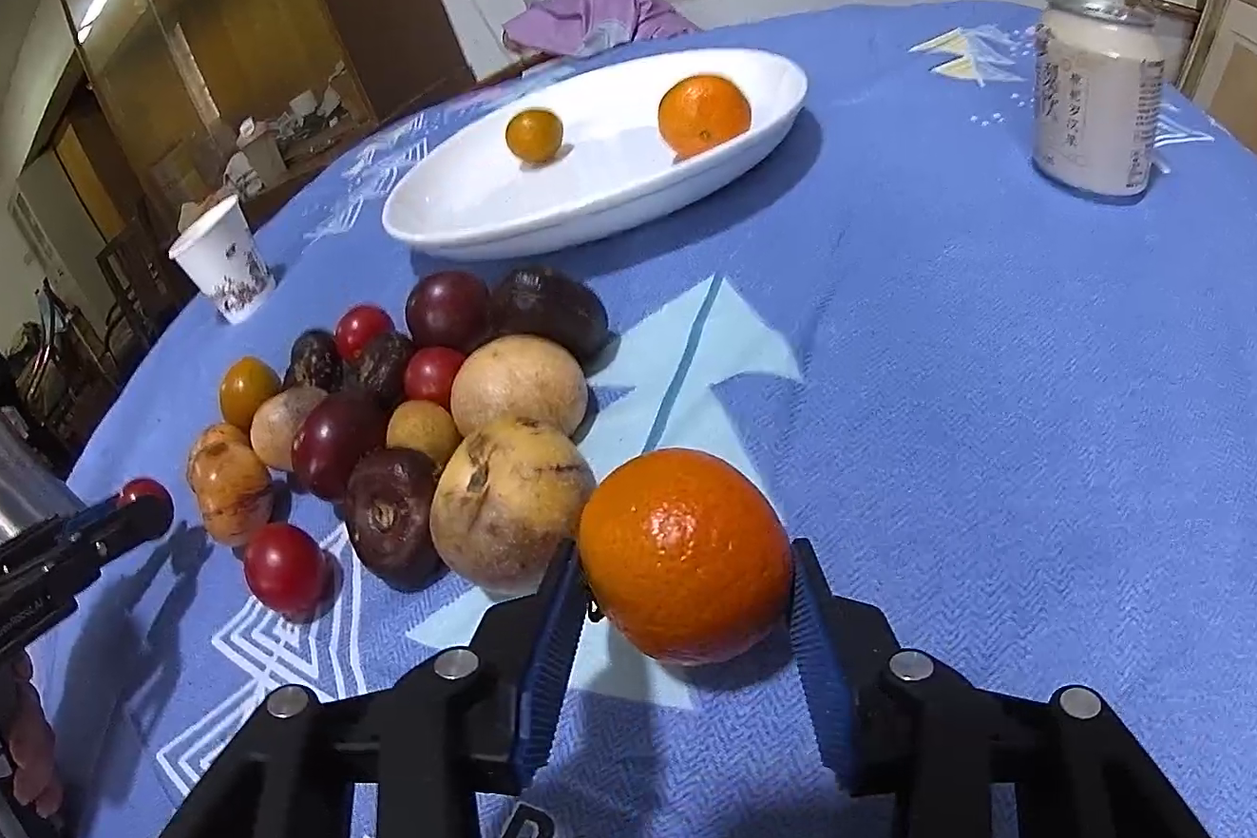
In this image, the depth of the orange at pixel column 680, row 545 is roughly 99 millimeters.
Weighing the white plate against the drink can for camera distance, the nearer is the drink can.
Straight-line distance, the drink can at pixel column 1097, row 47 to the white plate at pixel column 469, row 202: 355 millimeters.
The orange at pixel column 680, row 545 measures 37 millimeters across.
